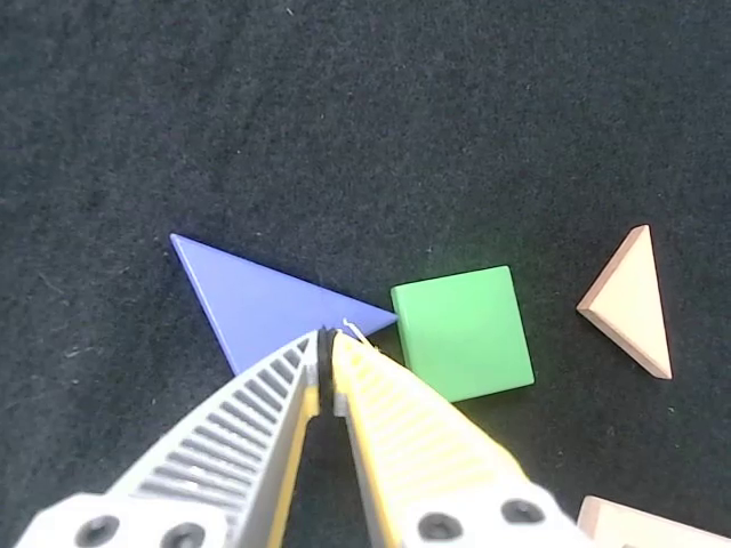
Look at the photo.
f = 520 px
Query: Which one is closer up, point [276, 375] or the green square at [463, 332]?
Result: The nearer one is point [276, 375].
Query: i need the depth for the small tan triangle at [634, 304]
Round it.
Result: It's roughly 6 inches from the lens.
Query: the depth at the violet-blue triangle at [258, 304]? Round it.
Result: It's 6 inches away.
